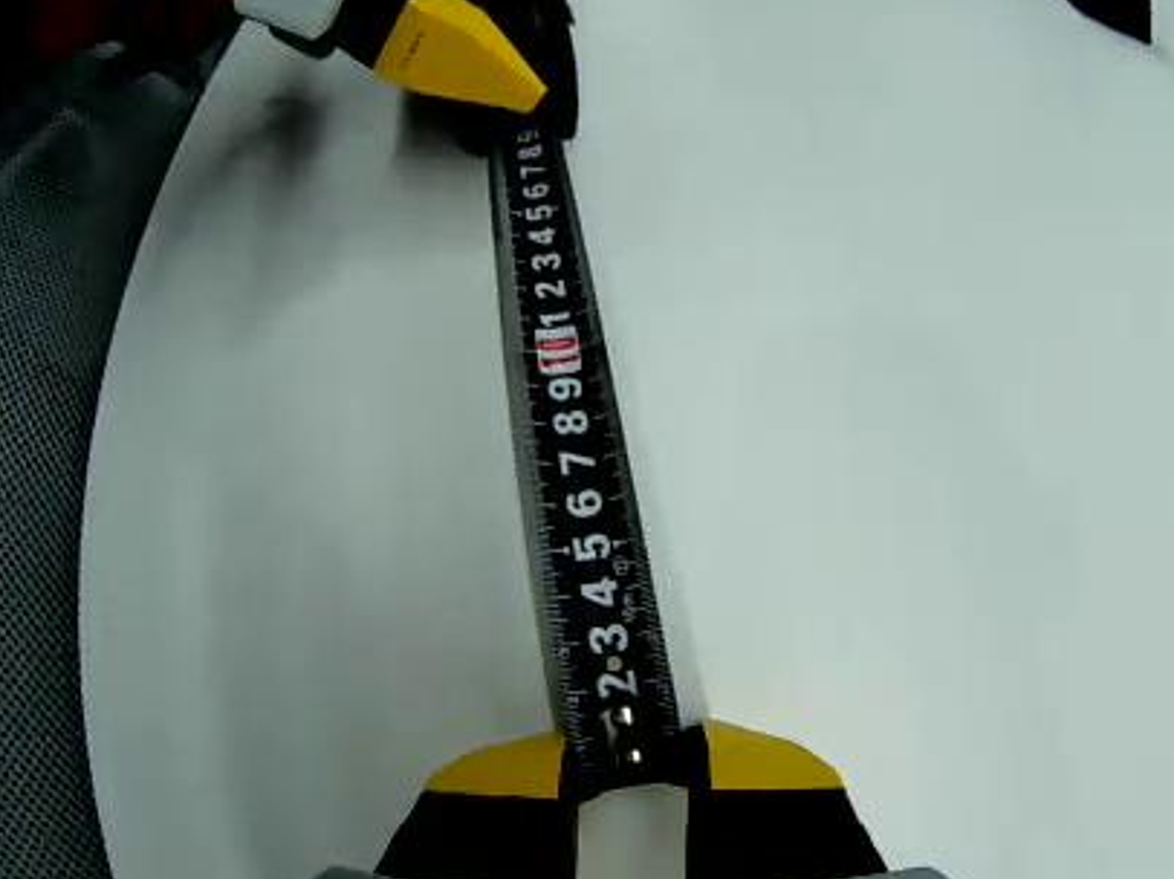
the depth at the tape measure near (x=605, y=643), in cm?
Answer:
Roughly 11.2 centimeters from the viewpoint.
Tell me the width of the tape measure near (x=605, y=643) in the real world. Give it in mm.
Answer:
It measures about 22 millimeters.
